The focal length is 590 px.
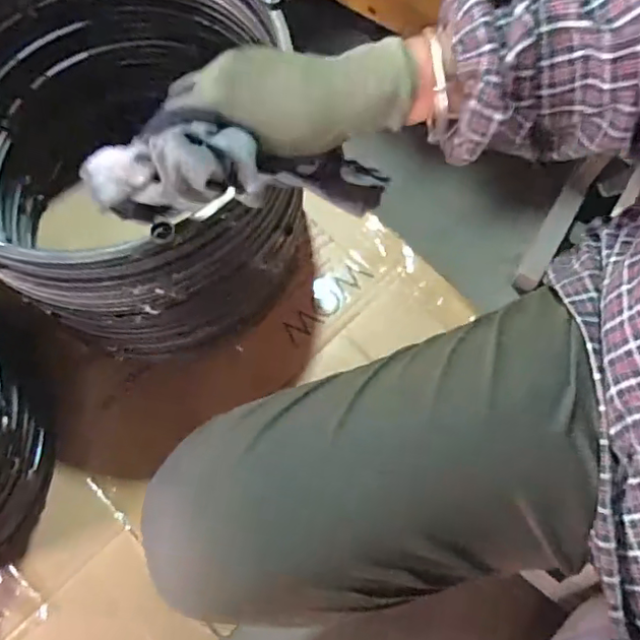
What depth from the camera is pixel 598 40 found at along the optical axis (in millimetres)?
355

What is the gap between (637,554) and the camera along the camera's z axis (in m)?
0.327

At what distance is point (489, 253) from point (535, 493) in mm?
578

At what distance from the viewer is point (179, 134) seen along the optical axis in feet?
1.267

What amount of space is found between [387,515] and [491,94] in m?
0.254

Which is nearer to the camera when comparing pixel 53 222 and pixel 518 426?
pixel 518 426

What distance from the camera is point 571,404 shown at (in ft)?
1.137

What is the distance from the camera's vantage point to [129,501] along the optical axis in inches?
29.61

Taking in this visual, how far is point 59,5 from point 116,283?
1.223 ft

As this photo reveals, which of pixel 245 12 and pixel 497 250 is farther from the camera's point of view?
pixel 497 250

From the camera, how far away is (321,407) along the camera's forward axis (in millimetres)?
346

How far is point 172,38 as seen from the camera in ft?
2.578

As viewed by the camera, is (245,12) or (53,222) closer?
(245,12)

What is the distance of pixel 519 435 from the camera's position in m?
0.339

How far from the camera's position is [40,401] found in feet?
2.626

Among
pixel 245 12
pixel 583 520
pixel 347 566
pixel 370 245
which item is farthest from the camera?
pixel 370 245

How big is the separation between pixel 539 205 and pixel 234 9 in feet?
1.608

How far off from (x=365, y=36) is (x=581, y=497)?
87.2 cm

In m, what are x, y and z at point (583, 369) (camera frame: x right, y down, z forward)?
(0.156, 0.030, 0.356)

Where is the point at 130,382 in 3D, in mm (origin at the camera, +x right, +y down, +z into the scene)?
(-279, 93, 863)

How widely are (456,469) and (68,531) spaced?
2.003 feet

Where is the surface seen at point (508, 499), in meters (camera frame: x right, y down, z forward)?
(0.108, 0.104, 0.340)

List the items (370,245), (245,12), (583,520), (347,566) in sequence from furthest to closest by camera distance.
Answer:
(370,245)
(245,12)
(583,520)
(347,566)
